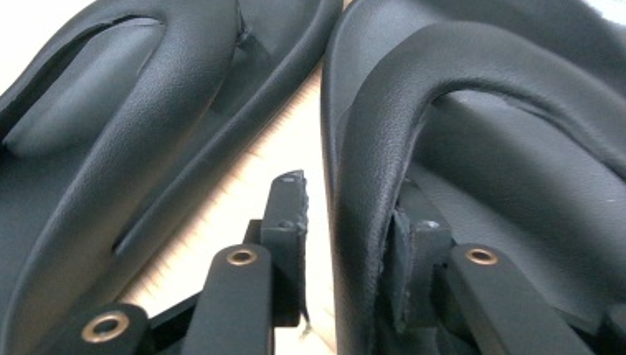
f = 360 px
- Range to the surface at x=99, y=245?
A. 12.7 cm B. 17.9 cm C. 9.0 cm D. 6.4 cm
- A.
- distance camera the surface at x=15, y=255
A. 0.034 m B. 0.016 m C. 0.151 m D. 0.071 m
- C.
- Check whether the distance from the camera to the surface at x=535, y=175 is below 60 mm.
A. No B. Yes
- A.
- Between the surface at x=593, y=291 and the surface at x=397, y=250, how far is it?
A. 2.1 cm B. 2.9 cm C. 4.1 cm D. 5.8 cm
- D.
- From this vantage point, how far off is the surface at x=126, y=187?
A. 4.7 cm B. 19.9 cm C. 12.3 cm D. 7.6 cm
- C.
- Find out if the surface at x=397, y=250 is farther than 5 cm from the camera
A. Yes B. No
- A.
